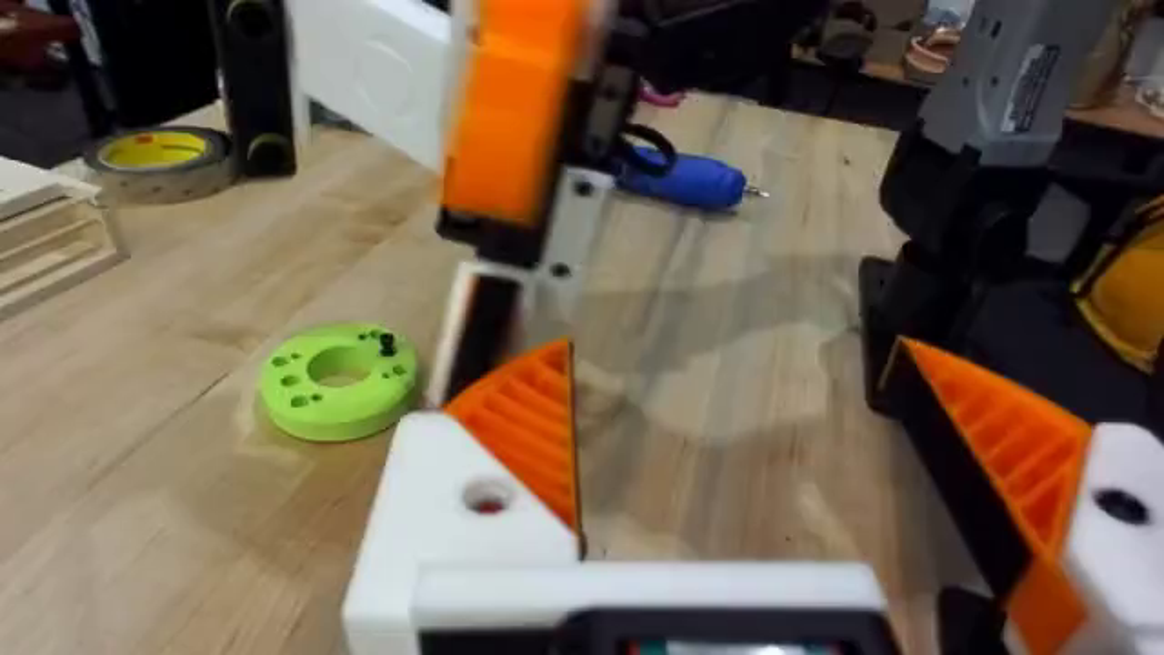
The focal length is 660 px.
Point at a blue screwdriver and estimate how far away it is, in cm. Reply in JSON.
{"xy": [701, 184], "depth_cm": 60.4}
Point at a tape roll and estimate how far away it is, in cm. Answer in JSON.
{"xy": [159, 164], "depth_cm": 57.8}
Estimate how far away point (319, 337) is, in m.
0.403
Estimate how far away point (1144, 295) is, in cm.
125.8
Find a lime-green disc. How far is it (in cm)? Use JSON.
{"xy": [337, 381], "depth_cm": 39.7}
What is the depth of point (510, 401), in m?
0.167
